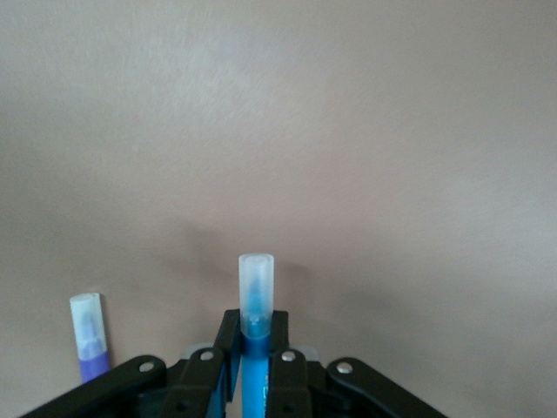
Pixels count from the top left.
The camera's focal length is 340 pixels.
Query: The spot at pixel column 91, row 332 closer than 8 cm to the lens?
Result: no
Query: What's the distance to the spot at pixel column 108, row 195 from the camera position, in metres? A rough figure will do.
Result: 0.20 m or so.
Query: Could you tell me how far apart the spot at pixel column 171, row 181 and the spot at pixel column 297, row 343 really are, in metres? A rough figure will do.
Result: Close to 0.12 m.
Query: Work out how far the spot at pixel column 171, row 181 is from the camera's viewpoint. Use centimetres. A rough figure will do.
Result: 19 cm.
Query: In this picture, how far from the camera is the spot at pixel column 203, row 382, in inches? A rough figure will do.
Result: The spot at pixel column 203, row 382 sits about 4 in away.
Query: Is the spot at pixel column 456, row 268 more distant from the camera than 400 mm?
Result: no
